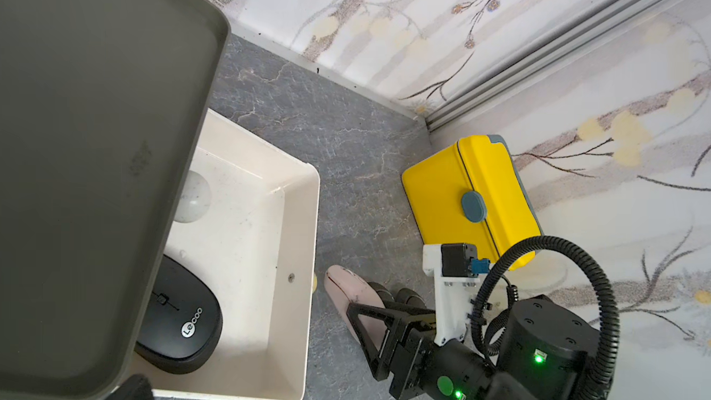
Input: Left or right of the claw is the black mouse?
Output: left
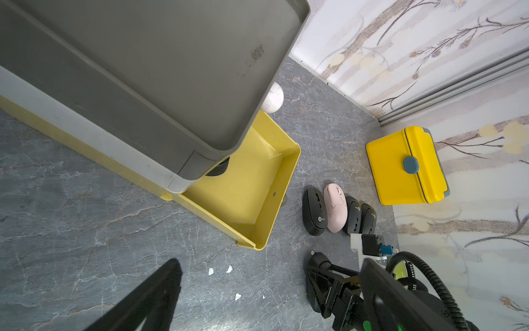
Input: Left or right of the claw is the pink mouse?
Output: right
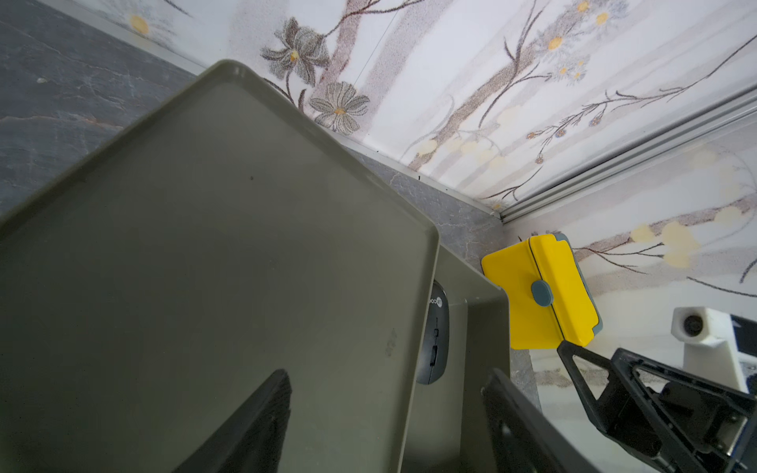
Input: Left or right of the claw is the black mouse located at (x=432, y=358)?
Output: right
